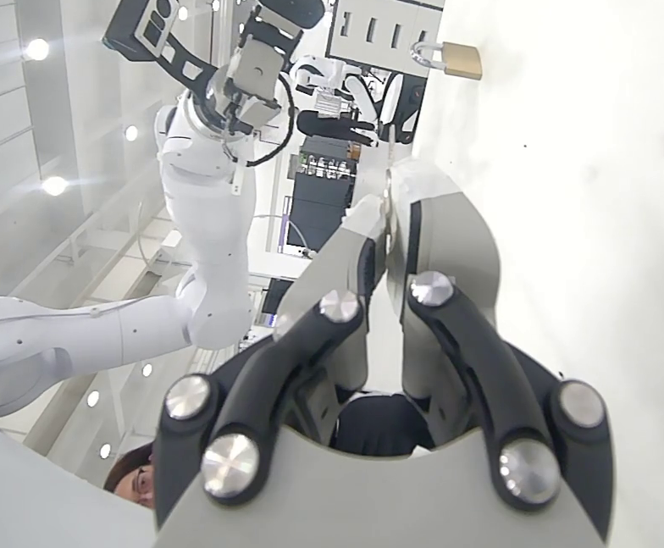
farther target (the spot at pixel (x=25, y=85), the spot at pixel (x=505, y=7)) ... the spot at pixel (x=25, y=85)
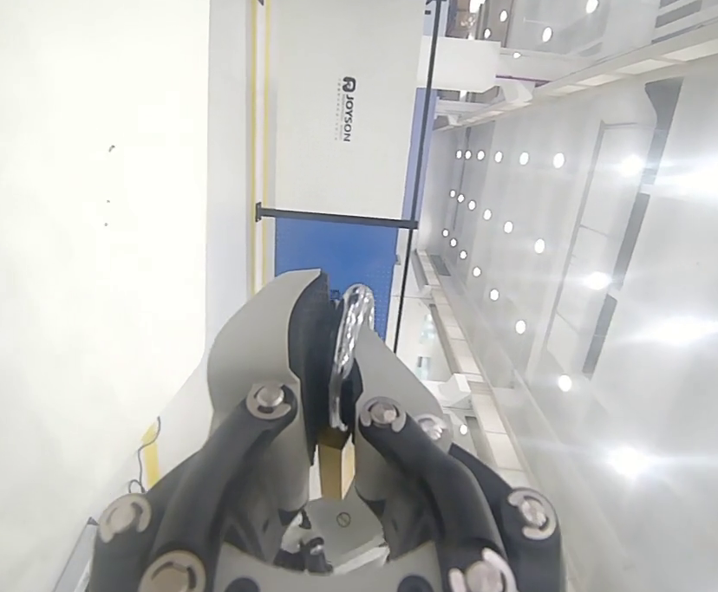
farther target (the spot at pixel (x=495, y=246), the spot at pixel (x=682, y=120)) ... the spot at pixel (x=495, y=246)
